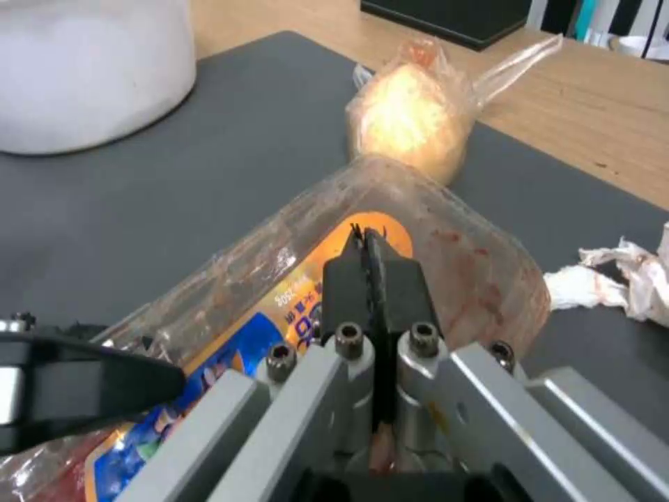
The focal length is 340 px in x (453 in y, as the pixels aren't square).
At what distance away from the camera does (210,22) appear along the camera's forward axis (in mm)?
499

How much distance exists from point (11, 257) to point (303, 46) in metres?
0.328

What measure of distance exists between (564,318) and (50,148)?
37.7cm

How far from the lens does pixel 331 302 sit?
0.107 meters

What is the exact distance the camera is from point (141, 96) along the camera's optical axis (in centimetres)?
28.2

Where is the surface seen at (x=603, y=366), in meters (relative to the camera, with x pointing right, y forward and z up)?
(0.127, 0.159, -0.042)

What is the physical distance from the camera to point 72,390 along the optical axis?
9.7cm

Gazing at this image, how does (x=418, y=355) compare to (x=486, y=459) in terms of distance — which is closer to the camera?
(x=486, y=459)

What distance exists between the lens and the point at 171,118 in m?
0.320

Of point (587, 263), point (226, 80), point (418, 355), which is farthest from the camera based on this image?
point (226, 80)

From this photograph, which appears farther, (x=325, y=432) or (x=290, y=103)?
(x=290, y=103)

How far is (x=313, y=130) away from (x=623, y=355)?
0.240 m

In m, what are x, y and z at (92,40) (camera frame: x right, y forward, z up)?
(-0.174, 0.238, 0.110)

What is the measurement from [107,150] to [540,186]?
0.350 metres

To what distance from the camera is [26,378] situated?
0.093m

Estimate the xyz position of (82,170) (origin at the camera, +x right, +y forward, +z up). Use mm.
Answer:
(-210, 276, 48)

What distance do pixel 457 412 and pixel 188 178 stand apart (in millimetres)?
243

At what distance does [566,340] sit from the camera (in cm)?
16.8

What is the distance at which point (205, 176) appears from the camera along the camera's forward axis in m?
0.263

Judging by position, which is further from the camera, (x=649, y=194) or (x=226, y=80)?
(x=226, y=80)

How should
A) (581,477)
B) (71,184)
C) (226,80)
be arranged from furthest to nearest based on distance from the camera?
1. (226,80)
2. (71,184)
3. (581,477)

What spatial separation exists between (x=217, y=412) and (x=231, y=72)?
14.52 inches

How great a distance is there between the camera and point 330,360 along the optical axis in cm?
7.9
